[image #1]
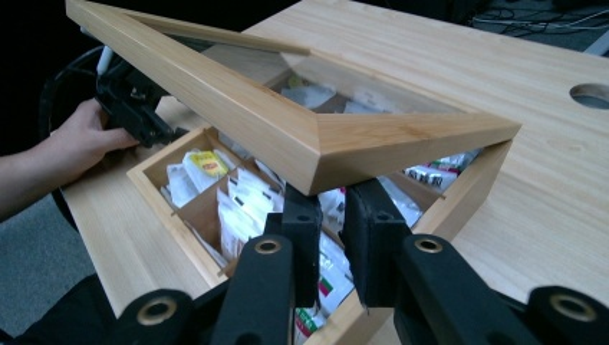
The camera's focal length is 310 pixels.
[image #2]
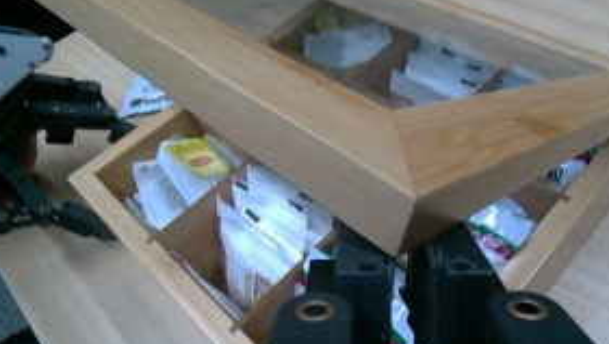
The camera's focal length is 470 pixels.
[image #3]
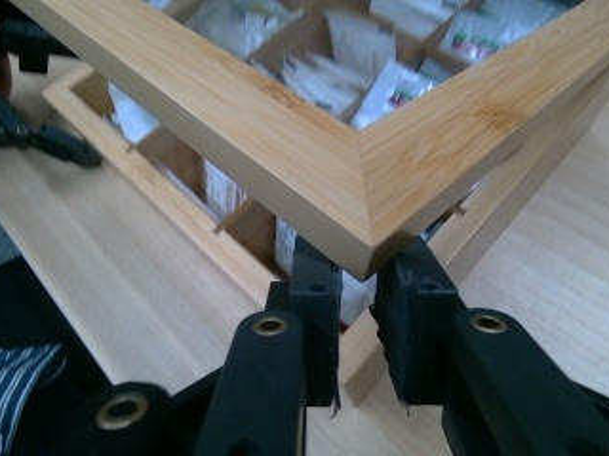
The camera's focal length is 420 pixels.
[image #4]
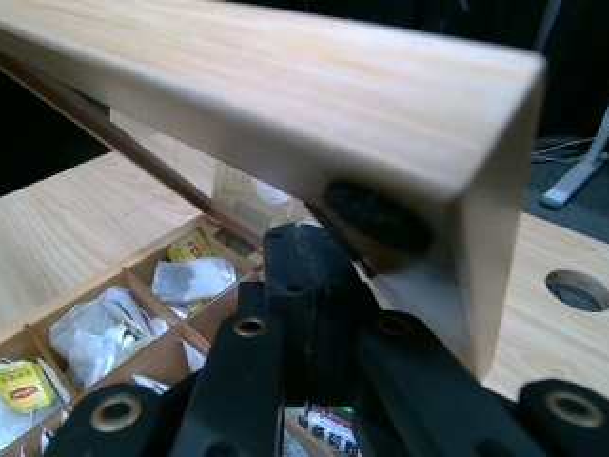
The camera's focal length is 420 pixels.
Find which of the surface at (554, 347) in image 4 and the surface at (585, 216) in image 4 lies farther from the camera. The surface at (585, 216) in image 4
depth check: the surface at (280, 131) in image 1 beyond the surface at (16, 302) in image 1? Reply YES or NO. NO
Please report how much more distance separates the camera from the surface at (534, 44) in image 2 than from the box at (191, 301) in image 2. 48 mm
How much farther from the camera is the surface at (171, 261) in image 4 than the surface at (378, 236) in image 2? 226 mm
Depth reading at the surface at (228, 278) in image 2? 254 mm
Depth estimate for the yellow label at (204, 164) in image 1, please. 283 mm
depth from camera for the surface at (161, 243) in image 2 239 mm
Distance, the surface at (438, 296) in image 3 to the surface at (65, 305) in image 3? 248 mm
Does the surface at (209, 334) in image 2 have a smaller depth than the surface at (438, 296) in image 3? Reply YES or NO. NO
